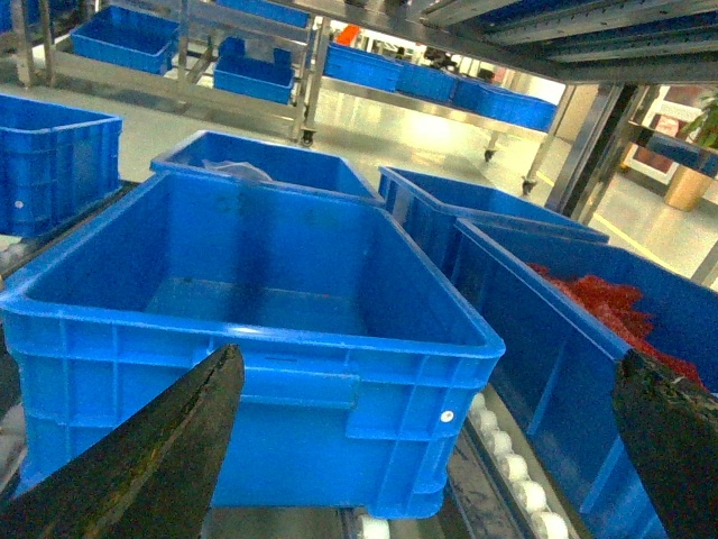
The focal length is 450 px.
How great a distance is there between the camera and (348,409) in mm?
307

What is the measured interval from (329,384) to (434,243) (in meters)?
0.552

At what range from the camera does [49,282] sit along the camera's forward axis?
0.944 ft

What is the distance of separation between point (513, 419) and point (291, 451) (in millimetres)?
374

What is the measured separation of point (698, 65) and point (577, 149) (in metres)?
0.343

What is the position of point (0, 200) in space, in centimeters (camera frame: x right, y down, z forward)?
(-52.5, -11.4, 64.0)

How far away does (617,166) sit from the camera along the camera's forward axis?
1.012m

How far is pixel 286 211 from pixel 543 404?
1.403ft

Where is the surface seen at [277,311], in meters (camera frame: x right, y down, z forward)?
(-0.129, 0.046, 0.651)

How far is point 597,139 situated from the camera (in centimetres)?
97.4

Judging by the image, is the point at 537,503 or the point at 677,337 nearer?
the point at 537,503

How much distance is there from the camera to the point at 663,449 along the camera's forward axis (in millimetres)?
80

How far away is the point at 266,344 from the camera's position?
270mm

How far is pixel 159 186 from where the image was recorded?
565 millimetres

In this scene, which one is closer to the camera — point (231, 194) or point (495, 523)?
point (495, 523)

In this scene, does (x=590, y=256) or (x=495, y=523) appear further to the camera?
(x=590, y=256)

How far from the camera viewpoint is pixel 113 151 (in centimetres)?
93.6
